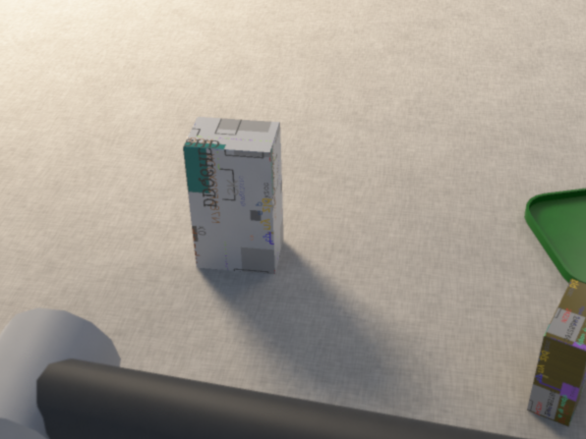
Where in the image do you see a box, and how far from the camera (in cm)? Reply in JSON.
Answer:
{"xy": [568, 352], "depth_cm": 70.7}

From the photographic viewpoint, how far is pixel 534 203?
1.020 metres

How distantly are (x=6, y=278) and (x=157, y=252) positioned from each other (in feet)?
0.540

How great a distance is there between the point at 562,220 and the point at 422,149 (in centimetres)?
22.2

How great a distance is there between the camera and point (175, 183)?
3.526ft

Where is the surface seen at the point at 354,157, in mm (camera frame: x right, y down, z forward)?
(82, -83, 1116)

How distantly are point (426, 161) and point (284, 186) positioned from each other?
19.4cm

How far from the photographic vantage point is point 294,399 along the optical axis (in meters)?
0.296

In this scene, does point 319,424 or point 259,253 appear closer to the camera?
point 319,424

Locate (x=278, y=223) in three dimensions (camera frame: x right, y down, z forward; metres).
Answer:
(-0.016, 0.004, 0.927)

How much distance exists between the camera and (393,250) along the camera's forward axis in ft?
3.148

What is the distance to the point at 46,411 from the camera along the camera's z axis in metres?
0.337

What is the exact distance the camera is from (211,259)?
36.65 inches

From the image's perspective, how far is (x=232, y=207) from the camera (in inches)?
34.74

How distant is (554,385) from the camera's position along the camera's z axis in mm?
736

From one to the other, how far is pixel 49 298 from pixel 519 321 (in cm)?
49.6
